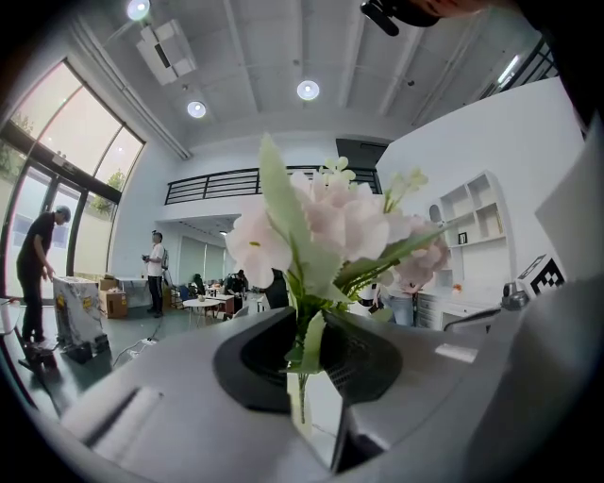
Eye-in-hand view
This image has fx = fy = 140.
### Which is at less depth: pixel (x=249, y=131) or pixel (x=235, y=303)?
pixel (x=235, y=303)

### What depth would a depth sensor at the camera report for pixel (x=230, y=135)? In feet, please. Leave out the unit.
12.5

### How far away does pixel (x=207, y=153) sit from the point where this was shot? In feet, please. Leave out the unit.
12.9

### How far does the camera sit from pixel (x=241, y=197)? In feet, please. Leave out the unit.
11.0

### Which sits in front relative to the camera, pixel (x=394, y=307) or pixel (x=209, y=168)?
pixel (x=394, y=307)

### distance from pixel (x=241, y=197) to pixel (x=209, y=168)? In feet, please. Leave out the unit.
6.2

